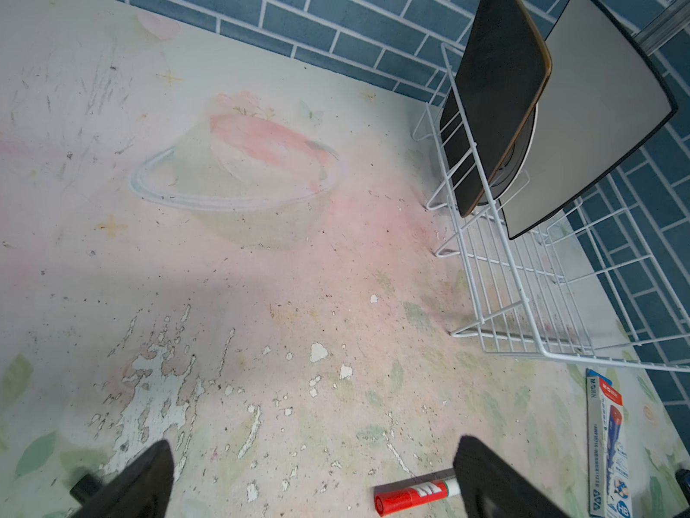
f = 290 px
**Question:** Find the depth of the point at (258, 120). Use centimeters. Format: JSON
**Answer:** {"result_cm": 40.6}

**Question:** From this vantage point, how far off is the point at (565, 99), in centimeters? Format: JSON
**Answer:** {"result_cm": 43.2}

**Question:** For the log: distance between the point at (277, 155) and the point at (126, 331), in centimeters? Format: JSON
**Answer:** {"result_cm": 26.7}

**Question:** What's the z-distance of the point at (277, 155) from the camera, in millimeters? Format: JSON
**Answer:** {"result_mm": 394}

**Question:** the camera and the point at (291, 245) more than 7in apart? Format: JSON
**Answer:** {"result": true}

